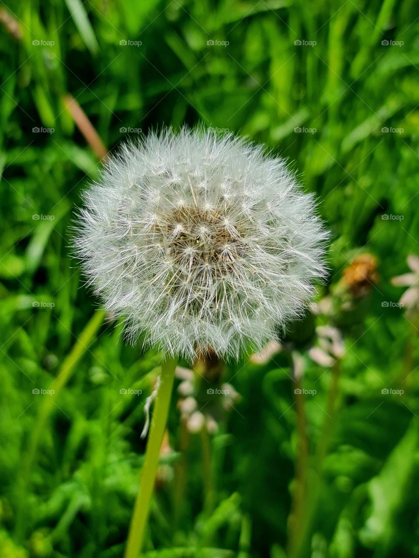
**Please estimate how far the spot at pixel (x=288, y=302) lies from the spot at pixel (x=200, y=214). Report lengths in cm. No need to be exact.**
2 cm

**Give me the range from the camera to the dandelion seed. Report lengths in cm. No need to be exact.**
13 cm

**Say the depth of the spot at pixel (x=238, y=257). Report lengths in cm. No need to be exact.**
13 cm

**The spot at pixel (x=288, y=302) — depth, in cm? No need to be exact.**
14 cm

